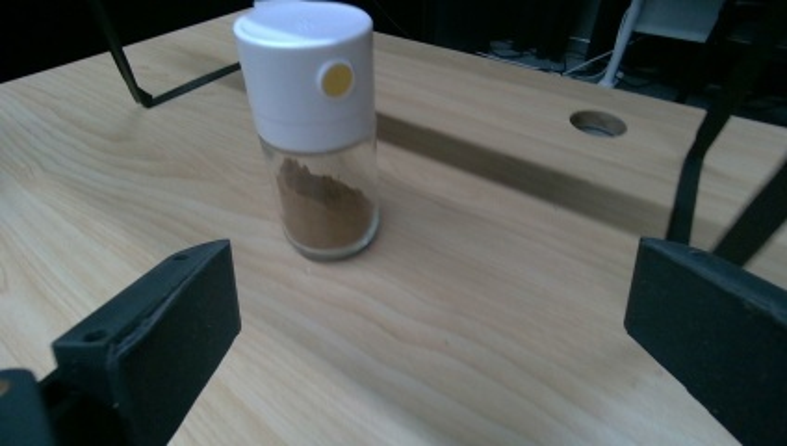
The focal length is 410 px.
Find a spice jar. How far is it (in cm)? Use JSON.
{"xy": [305, 39], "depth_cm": 15.4}
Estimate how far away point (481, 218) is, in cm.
26.3
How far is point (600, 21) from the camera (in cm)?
170.8
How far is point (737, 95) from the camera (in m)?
0.264
